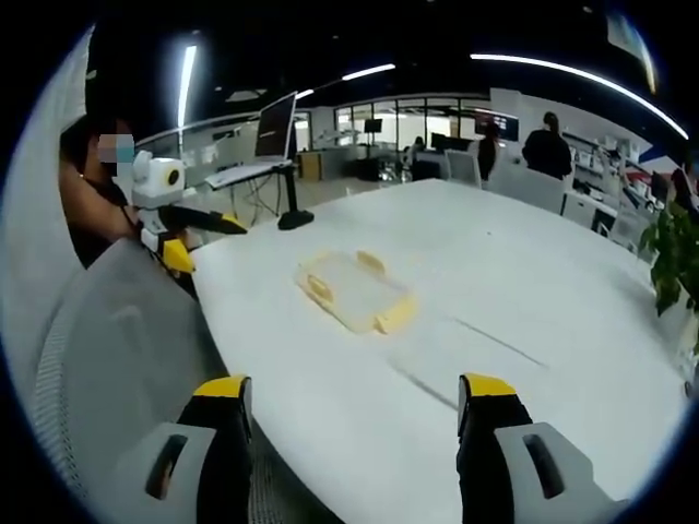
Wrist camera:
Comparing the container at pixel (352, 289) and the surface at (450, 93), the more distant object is the surface at (450, 93).
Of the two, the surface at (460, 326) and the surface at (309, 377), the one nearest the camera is the surface at (309, 377).
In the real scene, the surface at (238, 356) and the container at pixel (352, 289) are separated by 18.6 centimetres, point to point.
